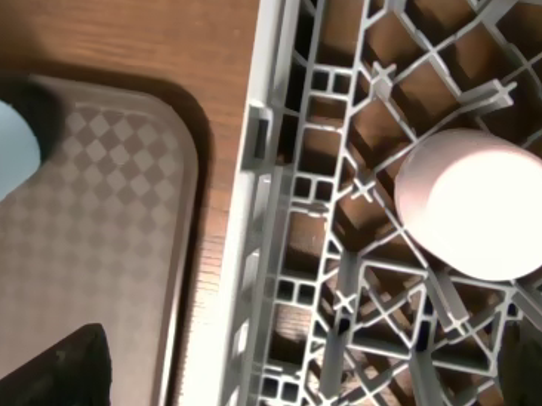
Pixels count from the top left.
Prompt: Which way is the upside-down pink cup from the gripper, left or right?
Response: Right

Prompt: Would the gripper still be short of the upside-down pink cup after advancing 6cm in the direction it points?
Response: Yes

